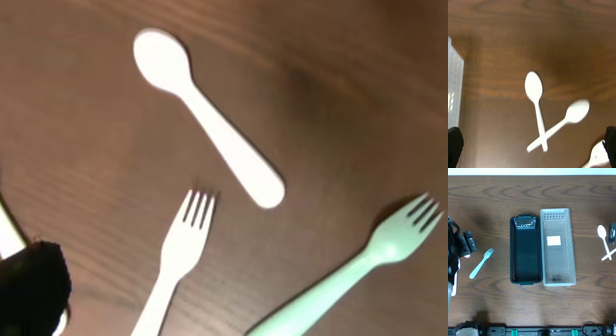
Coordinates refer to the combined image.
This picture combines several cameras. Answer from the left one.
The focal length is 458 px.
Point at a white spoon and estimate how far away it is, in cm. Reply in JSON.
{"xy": [207, 117], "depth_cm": 32.3}
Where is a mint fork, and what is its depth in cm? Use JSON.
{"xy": [347, 277], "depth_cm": 29.2}
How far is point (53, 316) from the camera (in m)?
0.092
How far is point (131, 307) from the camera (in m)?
0.296
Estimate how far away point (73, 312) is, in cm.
29.7
